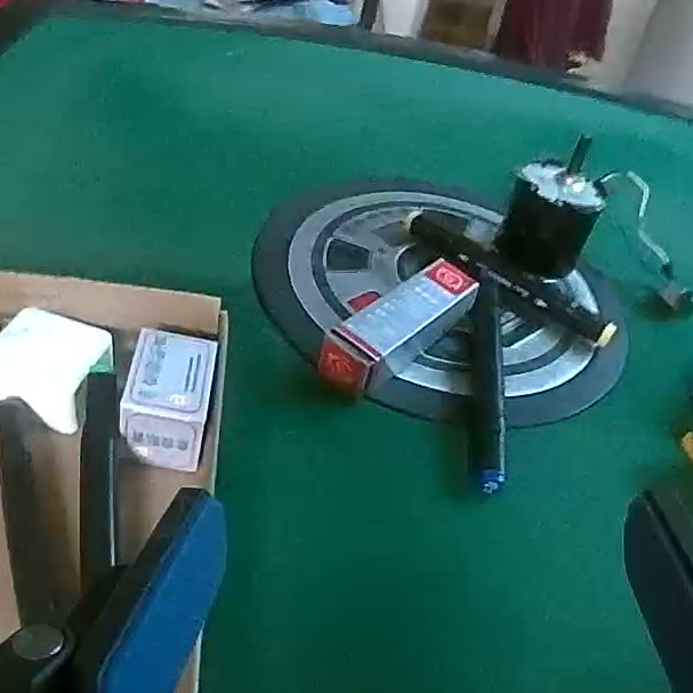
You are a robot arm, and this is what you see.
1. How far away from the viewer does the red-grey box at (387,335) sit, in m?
0.341 meters from the camera.
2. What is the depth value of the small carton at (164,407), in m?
Approximately 0.257 meters.
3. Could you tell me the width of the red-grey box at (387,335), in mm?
Probably around 35 millimeters.
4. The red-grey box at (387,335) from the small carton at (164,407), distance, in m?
I get 0.120 meters.
